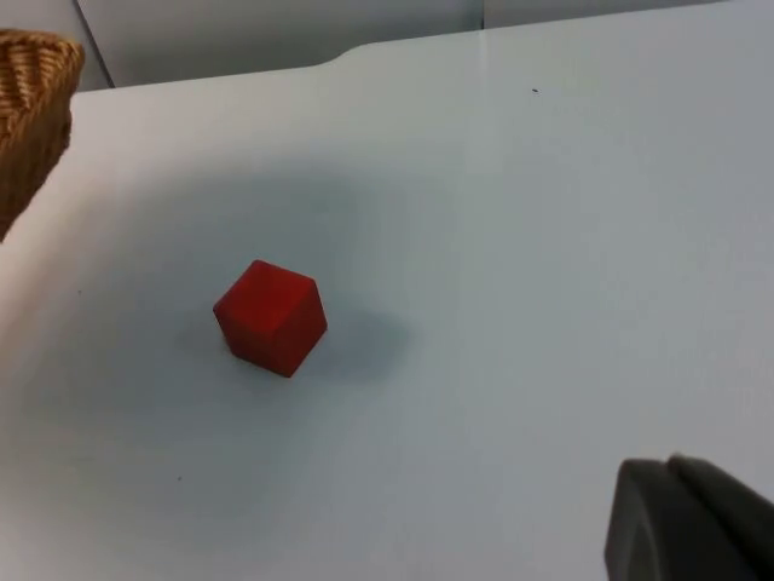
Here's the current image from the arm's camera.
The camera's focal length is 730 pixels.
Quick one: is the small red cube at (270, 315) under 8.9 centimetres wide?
Yep
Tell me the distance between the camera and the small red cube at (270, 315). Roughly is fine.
47 centimetres
